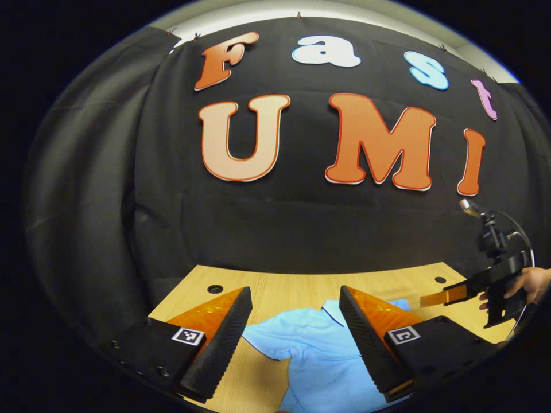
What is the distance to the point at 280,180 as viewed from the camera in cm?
53.4

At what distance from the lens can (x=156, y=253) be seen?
61.9 cm

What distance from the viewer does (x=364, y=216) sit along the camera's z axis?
1.745ft

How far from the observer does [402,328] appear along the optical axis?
2.35 inches

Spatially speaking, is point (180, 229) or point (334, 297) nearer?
point (334, 297)

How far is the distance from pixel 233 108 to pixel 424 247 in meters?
0.91

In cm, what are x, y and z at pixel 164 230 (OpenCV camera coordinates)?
(-43.7, 10.2, 61.9)

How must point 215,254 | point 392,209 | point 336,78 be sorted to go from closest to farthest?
1. point 336,78
2. point 392,209
3. point 215,254

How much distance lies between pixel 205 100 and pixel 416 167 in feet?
2.40

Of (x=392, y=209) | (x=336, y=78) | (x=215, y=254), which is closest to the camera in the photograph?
(x=336, y=78)

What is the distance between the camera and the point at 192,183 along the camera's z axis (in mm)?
587

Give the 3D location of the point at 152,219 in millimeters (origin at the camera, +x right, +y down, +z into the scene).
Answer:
(-487, 54, 604)

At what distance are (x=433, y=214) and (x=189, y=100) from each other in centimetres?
100.0

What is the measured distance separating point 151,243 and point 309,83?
2.800 feet

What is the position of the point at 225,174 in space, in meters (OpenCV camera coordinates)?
(-0.158, -0.113, 0.557)

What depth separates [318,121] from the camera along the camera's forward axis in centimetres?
45.9

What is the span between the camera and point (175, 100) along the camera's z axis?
509mm

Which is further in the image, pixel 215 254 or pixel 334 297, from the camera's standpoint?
pixel 215 254

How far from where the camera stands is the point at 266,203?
0.56 m

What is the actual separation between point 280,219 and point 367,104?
487mm

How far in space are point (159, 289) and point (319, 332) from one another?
0.64 metres

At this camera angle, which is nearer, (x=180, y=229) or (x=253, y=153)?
(x=253, y=153)

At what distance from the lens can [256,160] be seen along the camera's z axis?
0.53 metres
